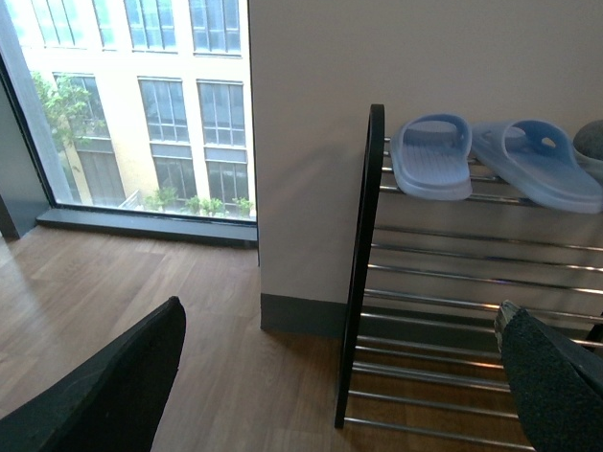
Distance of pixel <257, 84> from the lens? 57.3 cm
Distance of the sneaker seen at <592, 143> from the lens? 49.1 cm
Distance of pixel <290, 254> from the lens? 71.6 cm
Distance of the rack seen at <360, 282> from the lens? 48.9 cm
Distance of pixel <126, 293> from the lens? 108.1 cm
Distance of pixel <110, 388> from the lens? 6.8 cm
